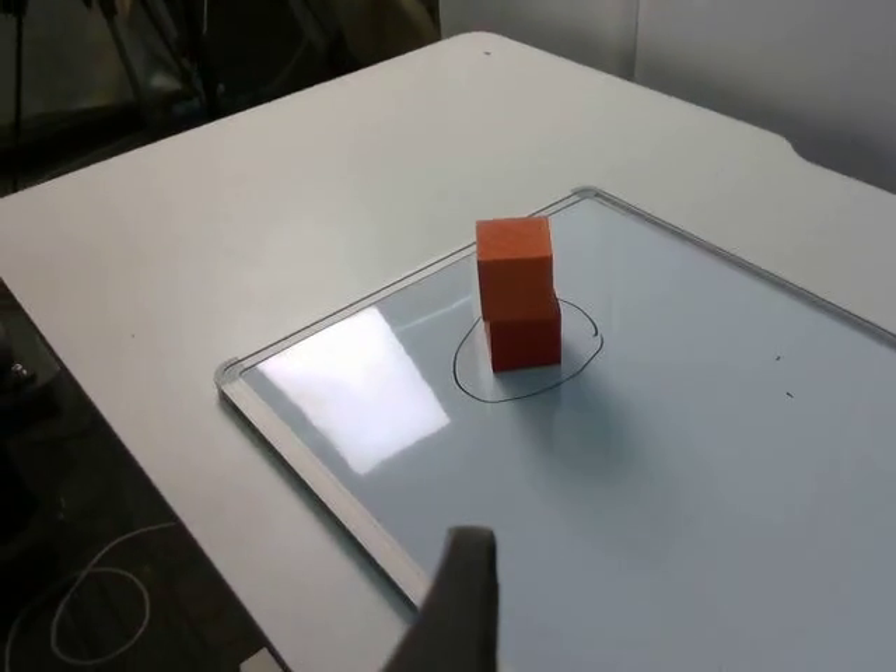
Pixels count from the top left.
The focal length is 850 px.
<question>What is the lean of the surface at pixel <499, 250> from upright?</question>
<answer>87 deg</answer>
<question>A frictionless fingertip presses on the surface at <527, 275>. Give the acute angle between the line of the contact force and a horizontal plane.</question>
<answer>0 deg</answer>
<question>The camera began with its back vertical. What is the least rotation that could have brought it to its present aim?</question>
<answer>38 deg</answer>
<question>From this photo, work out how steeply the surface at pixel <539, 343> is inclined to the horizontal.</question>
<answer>81 deg</answer>
